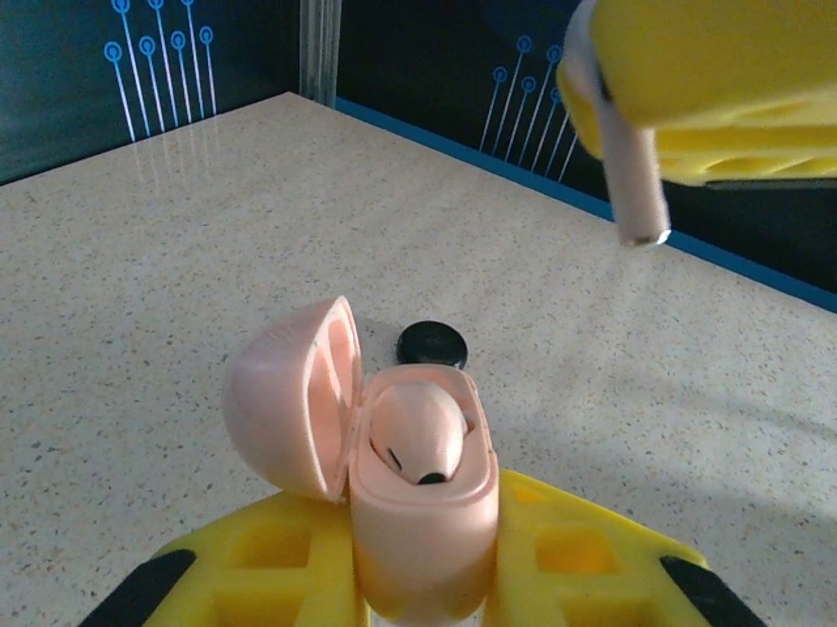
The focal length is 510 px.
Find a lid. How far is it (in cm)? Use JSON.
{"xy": [290, 402], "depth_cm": 6.0}
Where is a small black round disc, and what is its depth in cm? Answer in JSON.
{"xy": [432, 345], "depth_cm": 34.8}
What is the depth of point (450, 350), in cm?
34.7
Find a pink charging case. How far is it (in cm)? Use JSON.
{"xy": [421, 523], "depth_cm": 6.0}
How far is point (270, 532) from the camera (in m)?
0.068
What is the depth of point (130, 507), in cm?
25.4
